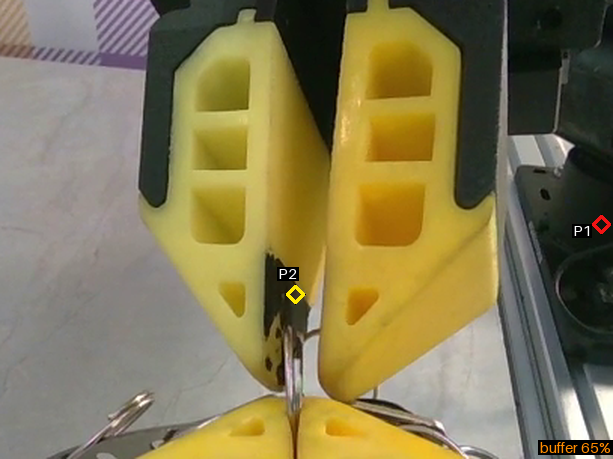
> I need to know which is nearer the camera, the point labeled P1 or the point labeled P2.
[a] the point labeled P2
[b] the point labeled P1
[a]
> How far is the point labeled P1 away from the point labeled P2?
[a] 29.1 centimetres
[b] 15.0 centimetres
[a]
